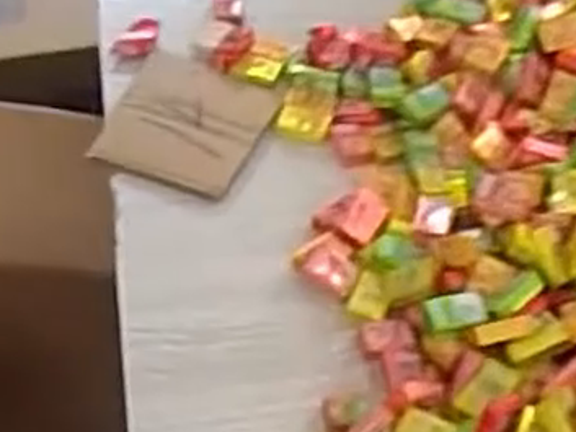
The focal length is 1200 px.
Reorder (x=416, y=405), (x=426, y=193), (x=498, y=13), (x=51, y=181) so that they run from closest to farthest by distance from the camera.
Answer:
(x=416, y=405)
(x=426, y=193)
(x=498, y=13)
(x=51, y=181)

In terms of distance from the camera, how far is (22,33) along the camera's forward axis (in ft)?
4.110

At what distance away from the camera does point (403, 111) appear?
64.1 centimetres

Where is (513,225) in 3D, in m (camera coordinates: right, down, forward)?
(0.104, 0.005, 0.553)

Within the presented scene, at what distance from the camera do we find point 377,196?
23.81 inches

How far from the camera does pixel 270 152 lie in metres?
0.634

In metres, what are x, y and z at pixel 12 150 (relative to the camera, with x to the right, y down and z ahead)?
(-0.239, -0.056, 1.031)

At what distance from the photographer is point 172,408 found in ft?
1.693

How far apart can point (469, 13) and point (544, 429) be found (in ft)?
0.965

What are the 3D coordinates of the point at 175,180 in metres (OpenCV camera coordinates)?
(-0.058, -0.018, 0.613)

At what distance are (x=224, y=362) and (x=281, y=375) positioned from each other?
0.086 ft

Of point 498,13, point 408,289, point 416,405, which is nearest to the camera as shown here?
point 416,405

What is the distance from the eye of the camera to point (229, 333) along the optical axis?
0.547 meters

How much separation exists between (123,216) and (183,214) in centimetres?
3.0

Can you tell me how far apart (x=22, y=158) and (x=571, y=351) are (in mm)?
643

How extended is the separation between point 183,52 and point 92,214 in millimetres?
369

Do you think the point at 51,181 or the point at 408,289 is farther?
the point at 51,181

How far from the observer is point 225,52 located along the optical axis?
0.672 meters

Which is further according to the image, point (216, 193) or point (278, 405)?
point (216, 193)

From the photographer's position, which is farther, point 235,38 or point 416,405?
point 235,38

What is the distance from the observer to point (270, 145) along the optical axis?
63.4 centimetres

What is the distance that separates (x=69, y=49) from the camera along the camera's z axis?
1222 mm

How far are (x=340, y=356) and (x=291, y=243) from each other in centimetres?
6.9
